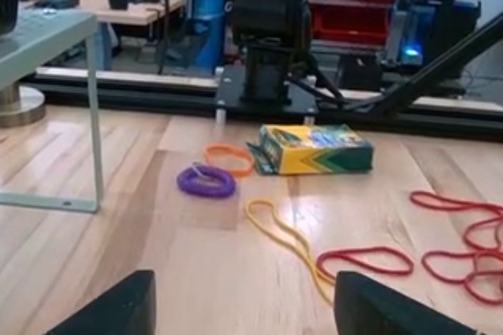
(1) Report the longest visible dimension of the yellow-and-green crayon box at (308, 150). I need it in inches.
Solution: Around 4.4 inches.
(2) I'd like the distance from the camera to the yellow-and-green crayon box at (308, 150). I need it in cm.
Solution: Around 49.3 centimetres.
